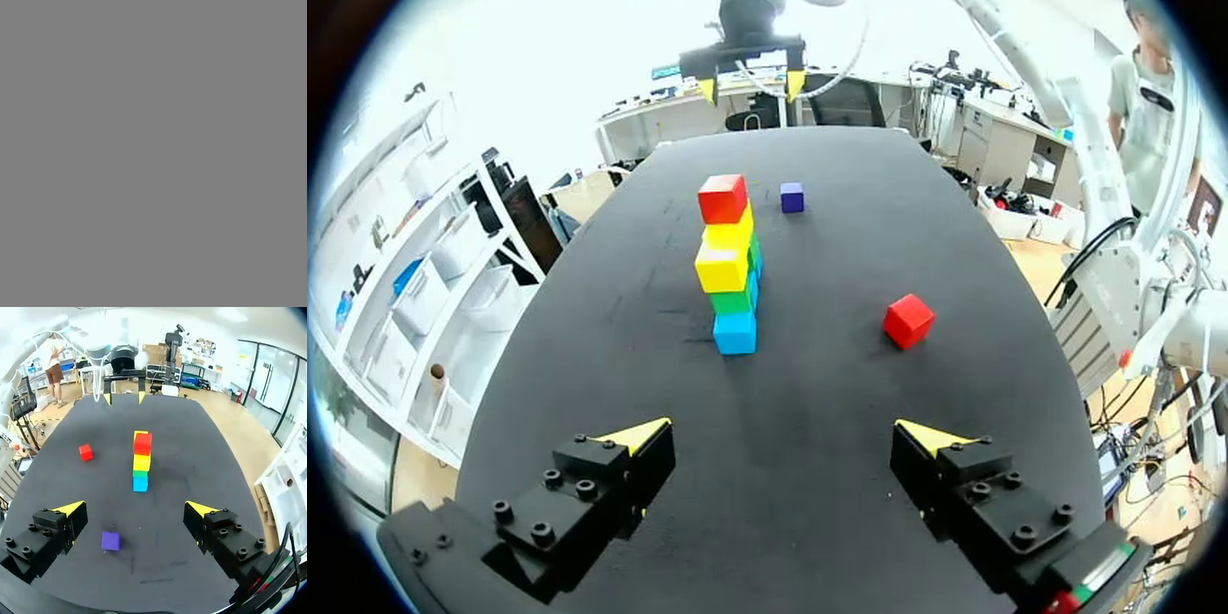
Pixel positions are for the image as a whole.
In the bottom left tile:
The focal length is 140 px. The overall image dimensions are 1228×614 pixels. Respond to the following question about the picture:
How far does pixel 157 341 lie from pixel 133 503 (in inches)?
162.88

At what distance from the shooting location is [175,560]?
20.1 cm

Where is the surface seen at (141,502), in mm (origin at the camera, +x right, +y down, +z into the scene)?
(-24, 90, 281)

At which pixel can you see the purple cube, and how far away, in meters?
[111,541], 0.189 meters

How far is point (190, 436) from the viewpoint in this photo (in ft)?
1.527

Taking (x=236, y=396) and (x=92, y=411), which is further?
(x=236, y=396)

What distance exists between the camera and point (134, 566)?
0.185 metres

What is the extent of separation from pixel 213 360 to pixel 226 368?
1.862 feet

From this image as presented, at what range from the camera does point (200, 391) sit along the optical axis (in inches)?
135.97

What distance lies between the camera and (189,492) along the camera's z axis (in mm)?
309

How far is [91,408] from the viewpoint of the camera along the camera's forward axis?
55.2 centimetres

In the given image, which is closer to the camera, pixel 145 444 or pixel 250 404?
pixel 145 444

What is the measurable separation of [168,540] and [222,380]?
199.64 inches

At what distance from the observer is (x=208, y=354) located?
298.9 centimetres

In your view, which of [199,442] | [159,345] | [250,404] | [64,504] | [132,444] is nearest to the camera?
[64,504]

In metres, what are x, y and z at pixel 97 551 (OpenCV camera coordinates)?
(-0.099, 0.172, 0.194)

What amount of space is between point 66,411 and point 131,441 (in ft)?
7.786

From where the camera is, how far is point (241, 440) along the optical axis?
192.4cm
